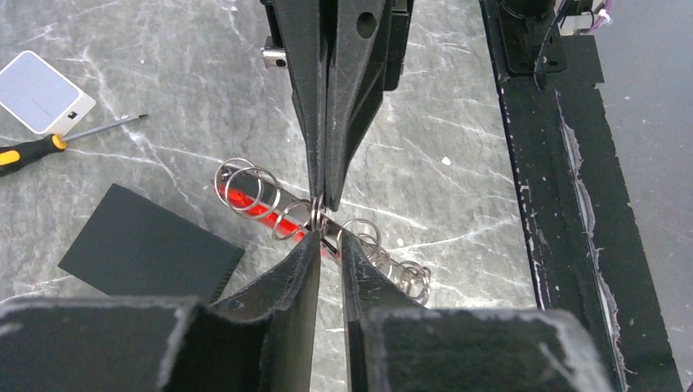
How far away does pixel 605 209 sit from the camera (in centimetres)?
37.7

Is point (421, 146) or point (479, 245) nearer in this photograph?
point (479, 245)

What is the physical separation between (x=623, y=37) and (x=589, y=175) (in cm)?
19.1

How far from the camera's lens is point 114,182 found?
15.85 inches

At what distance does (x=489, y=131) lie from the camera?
16.01 inches

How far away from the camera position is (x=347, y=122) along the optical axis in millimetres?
152

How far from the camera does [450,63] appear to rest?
42.9 cm

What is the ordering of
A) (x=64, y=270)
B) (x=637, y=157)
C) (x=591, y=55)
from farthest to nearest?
(x=591, y=55), (x=637, y=157), (x=64, y=270)

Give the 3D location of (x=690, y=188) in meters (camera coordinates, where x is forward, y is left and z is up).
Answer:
(0.382, -0.378, 0.011)

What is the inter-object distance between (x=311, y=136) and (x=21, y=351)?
0.129 meters

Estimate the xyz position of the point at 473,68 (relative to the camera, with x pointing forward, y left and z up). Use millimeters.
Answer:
(426, -156, 158)

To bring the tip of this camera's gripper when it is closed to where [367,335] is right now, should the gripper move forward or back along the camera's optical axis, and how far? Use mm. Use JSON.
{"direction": "back", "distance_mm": 110}

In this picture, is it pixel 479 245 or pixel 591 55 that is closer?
pixel 479 245

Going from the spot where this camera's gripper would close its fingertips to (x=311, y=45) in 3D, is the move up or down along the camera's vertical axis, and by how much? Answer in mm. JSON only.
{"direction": "up", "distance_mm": 79}

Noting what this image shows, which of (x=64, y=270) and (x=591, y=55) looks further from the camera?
(x=591, y=55)

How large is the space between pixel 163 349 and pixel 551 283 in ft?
1.352

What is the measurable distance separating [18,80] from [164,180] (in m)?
0.217

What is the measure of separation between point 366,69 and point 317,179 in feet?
0.175

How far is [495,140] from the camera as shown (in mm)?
403

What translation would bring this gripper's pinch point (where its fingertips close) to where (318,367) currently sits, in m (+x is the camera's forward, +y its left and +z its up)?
(0.202, 0.021, -0.151)

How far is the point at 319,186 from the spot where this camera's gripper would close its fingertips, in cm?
2.5

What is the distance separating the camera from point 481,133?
40.6cm

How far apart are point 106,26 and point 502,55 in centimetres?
50.7

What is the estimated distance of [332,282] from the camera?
37.1 cm

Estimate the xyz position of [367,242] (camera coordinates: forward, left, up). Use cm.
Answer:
(37.8, -2.3, -4.8)

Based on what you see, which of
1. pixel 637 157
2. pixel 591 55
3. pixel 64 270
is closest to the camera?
pixel 64 270

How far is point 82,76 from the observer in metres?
0.437
